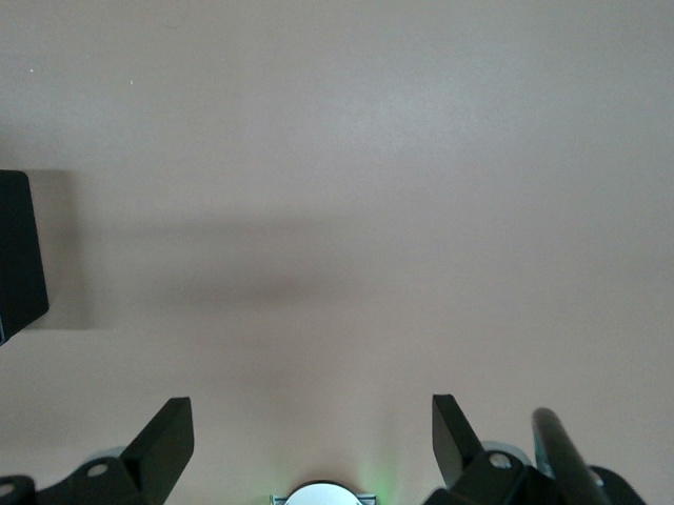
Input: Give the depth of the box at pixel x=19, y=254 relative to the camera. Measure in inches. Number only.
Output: 22.3
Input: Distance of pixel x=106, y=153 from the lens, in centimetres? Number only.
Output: 58.7
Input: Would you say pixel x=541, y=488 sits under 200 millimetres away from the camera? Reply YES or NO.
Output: YES
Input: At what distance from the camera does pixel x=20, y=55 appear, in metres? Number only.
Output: 0.557
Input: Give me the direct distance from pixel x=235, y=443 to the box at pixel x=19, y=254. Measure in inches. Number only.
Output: 17.5
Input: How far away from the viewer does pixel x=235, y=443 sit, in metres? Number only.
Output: 0.697
